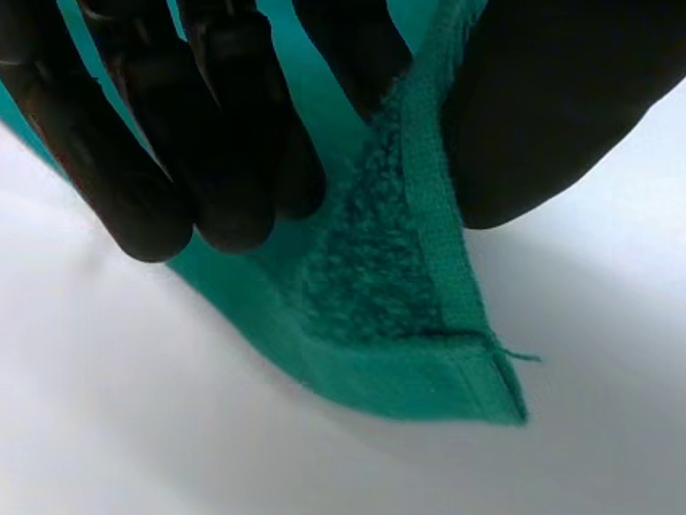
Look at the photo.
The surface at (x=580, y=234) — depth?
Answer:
16.7 cm
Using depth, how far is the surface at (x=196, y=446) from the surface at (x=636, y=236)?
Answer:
14.0 cm
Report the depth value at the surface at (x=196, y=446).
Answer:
19.6 cm
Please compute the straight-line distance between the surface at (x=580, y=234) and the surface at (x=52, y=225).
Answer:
19.3 cm
